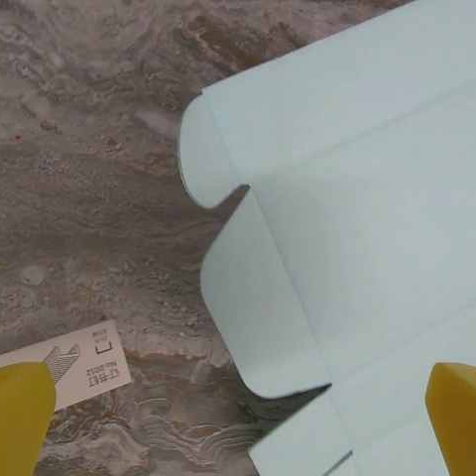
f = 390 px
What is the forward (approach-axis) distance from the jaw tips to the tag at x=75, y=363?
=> around 2.4 in
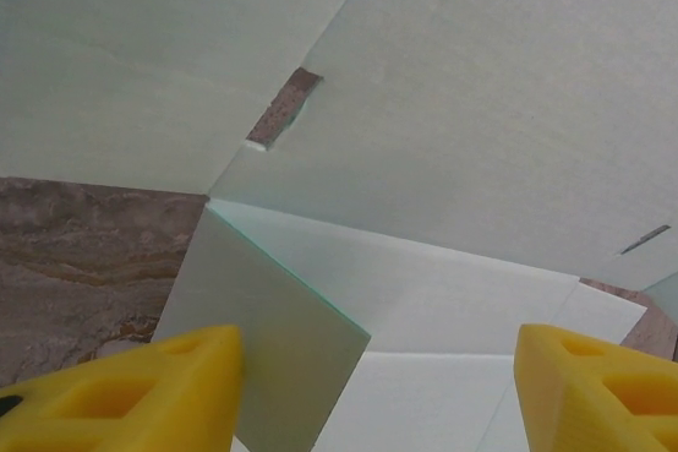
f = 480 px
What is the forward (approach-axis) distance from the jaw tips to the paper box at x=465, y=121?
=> around 1.2 in
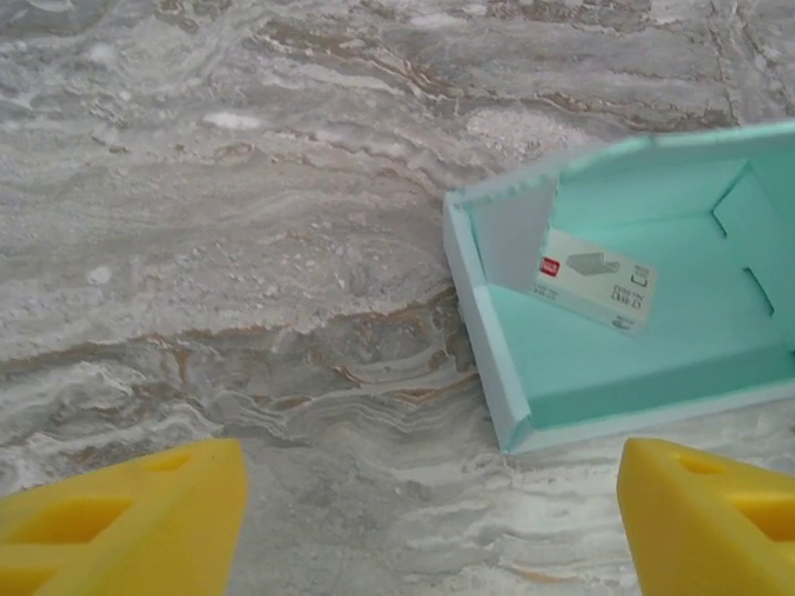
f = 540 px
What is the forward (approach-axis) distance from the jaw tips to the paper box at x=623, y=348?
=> around 5.3 in
